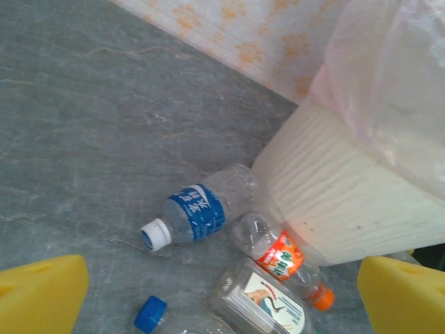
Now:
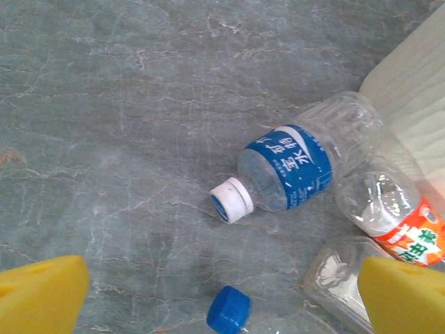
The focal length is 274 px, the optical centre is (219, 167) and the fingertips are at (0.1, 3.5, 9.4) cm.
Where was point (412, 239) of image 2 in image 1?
[277, 259]
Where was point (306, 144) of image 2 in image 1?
[206, 195]
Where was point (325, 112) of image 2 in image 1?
[222, 176]
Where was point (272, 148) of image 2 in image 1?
[183, 198]
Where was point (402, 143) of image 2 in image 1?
[271, 197]
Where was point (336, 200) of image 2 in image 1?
[233, 238]
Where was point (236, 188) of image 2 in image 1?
[159, 225]
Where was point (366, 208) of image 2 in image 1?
[248, 239]
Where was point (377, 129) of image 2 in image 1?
[255, 188]
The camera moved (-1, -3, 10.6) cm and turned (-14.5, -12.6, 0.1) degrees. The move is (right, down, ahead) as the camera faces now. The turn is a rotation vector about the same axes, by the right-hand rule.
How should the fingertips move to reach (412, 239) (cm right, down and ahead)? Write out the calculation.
In image 1: (277, 259)
Lens distortion: small
Without the rotation = (277, 259) rotated by (14.5, 12.6, -0.1) degrees = (340, 190)
Disparity in x = 340 - 412 = -72 px
Pixels from centre = 340 - 219 = 121 px
Depth = (focal length * move right - pixels from centre * move ahead) / disparity = (274 * (-1) - 121 * 10.6) / (-72) = (-274 - 1282.6) / (-72) = -1556.6 / (-72) = 21.6 cm
Right of the camera ~ 15.5 cm
Down from the camera ~ 5.7 cm
From the fingertips = (right, down, depth) - fingertips = (15.5, 5.7, 21.6) - (0.1, 3.5, 9.4) = (15.4, 2.2, 12.2) cm
Would the fingertips close on that exact spot? no
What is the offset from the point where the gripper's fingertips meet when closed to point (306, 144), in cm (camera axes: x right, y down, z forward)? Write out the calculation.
In image 1: (206, 195)
Lens distortion: small
Without the rotation = (206, 195) rotated by (14.5, 12.6, -0.1) degrees = (267, 125)
Disparity in x = 267 - 306 = -39 px
Pixels from centre = 267 - 219 = 48 px
Depth = (focal length * move right - pixels from centre * move ahead) / disparity = (274 * (-1) - 48 * 10.6) / (-39) = (-274 - 508.8) / (-39) = -782.8 / (-39) = 20.1 cm
Right of the camera = (x - centre x) * depth / focal length = (306 - 219) * 20.1 / 274 = 6.4 cm
Down from the camera = (y - centre y) * depth / focal length = (144 - 167) * 20.1 / 274 = -1.7 cm
From the fingertips = (right, down, depth) - fingertips = (6.4, -1.7, 20.1) - (0.1, 3.5, 9.4) = (6.3, -5.2, 10.7) cm
Would the fingertips close on that exact spot? no
